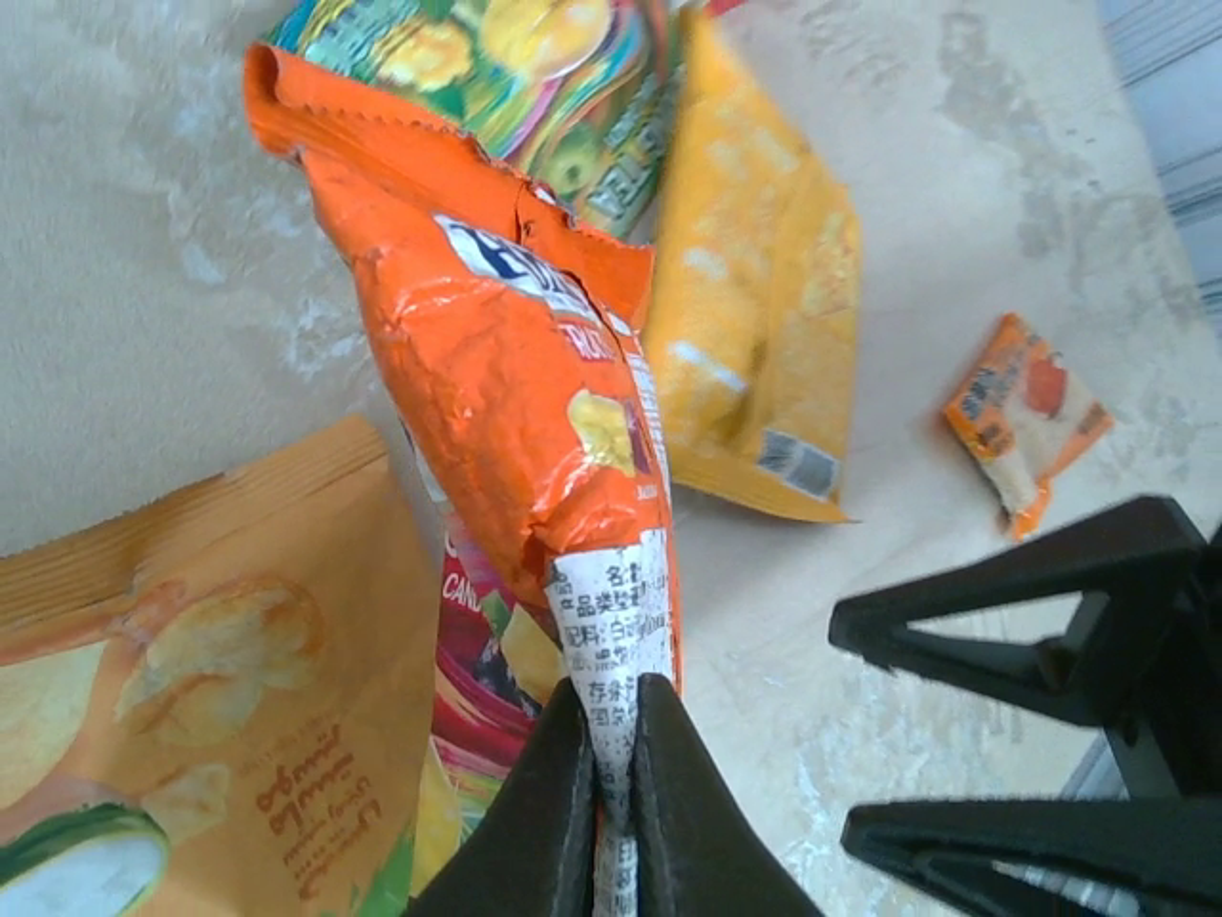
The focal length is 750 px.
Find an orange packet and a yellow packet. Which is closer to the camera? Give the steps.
Orange packet: at (1024, 415), depth: about 36.0 cm
Yellow packet: at (757, 276), depth: about 25.1 cm
Depths: 25.1 < 36.0
Closer: yellow packet
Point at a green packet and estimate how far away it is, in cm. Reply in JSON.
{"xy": [562, 86], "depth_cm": 21.8}
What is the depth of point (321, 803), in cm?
16.1
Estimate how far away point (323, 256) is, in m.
0.20
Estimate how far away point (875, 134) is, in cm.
35.1
